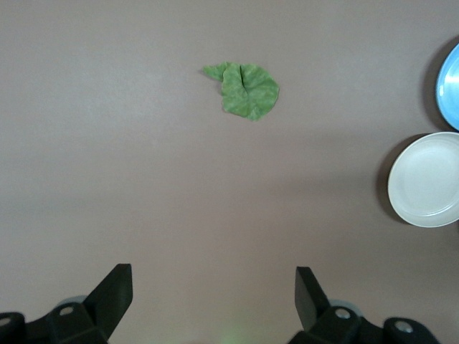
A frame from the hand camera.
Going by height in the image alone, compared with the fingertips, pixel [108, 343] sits lower.
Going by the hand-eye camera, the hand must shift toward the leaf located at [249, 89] up.
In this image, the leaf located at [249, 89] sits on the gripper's right.
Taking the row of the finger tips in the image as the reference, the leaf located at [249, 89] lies above it.
